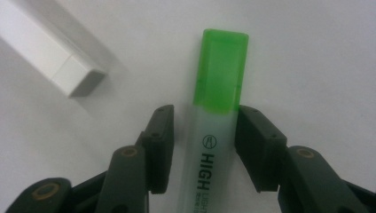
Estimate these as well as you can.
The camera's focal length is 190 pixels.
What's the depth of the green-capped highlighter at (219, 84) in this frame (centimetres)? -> around 9.4 cm
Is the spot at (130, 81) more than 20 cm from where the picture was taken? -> no
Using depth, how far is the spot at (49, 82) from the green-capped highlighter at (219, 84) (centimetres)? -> around 10.0 cm
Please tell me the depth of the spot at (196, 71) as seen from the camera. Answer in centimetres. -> around 11.0 cm
